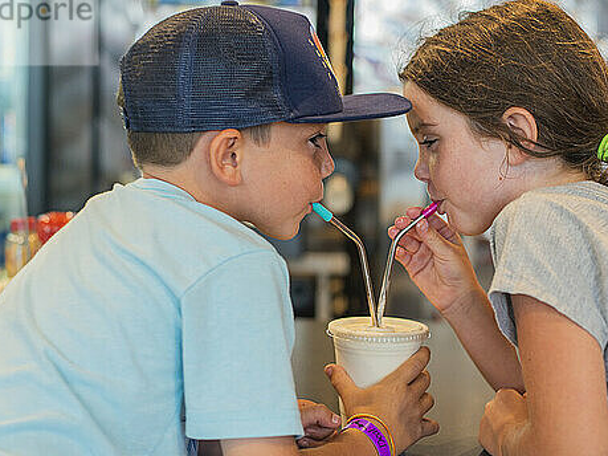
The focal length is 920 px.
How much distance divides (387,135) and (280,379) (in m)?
2.20

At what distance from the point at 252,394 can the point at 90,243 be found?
226 millimetres

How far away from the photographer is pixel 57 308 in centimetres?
86

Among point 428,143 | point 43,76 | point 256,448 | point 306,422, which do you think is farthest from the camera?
point 43,76

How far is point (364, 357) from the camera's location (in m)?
0.99

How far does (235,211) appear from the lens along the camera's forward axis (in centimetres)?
99

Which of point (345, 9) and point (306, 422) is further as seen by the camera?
point (345, 9)

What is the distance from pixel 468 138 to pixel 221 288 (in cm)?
41

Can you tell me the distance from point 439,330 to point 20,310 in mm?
988

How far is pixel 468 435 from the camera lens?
1053 mm

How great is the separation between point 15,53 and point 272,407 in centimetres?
239

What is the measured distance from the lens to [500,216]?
3.25 feet

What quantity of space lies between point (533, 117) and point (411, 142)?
6.29ft

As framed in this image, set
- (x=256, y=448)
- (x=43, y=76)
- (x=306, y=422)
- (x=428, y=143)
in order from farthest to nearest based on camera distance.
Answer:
(x=43, y=76), (x=428, y=143), (x=306, y=422), (x=256, y=448)

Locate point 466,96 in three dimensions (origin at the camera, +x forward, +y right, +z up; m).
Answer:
(1.08, 0.19, 0.15)

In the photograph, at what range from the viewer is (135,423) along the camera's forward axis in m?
0.85

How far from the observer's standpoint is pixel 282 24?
3.13 ft

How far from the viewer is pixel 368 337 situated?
982mm

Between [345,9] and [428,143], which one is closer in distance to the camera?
[428,143]

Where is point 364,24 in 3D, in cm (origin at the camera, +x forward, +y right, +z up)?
(302, 20, 67)

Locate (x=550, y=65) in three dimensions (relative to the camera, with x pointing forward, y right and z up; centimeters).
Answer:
(105, 28, 18)

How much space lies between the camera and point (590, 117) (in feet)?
3.53
